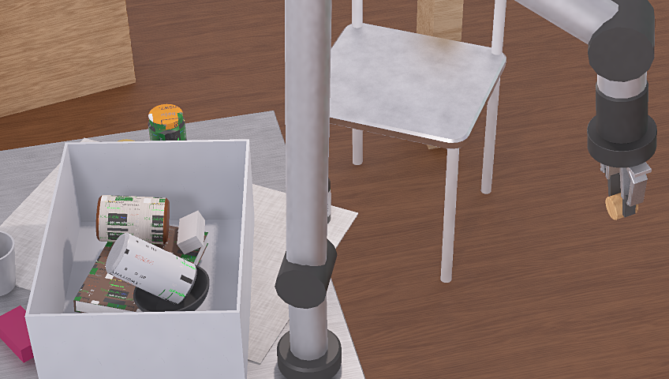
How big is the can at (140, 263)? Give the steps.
Real size ≈ 13.1 cm
Edge pixels: (110, 249), (191, 287)
Apparent size = √((191 - 110)² + (287 - 249)²) = 89 px
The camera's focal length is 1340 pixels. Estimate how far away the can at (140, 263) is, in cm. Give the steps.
Distance = focal length × real size / apparent size = 1340 × 13.1 / 89 = 197.2 cm
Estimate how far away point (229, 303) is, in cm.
212.4
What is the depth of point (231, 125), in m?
2.500
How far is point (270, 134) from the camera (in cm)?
247.6
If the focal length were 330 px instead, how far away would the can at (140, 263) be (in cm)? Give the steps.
Distance = focal length × real size / apparent size = 330 × 13.1 / 89 = 48.6 cm
